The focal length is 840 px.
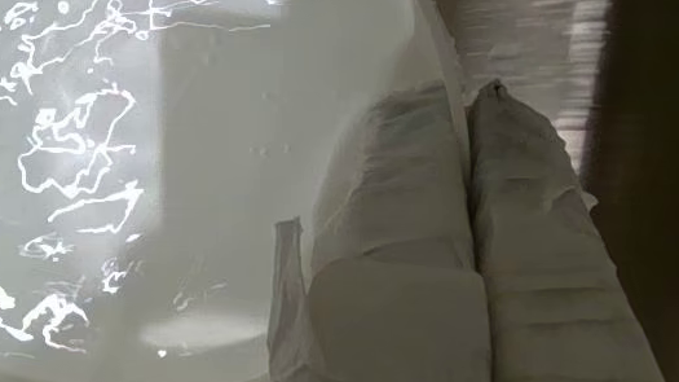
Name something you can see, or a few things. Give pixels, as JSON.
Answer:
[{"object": "white bowl", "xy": [101, 150]}]

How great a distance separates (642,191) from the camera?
1.064 feet

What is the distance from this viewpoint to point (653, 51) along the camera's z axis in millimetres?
320

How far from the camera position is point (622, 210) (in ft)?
1.098

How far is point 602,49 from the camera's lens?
1.147 ft
